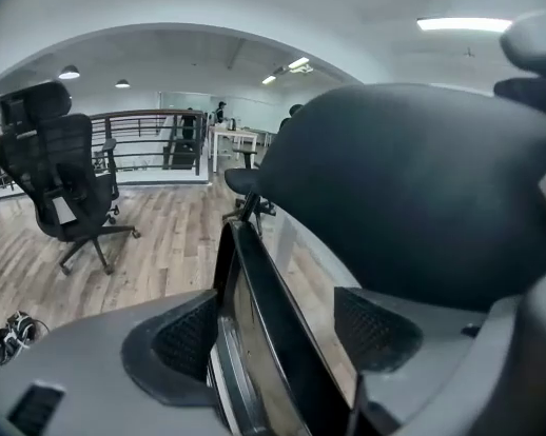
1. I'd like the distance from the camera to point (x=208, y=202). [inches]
70.2 in
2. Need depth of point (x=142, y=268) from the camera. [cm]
88.4 cm
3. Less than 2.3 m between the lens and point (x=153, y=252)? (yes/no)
yes
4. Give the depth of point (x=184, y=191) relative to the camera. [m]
1.951 m
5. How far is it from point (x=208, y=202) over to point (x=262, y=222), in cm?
71.0 cm
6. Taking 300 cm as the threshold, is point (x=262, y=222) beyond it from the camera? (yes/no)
no
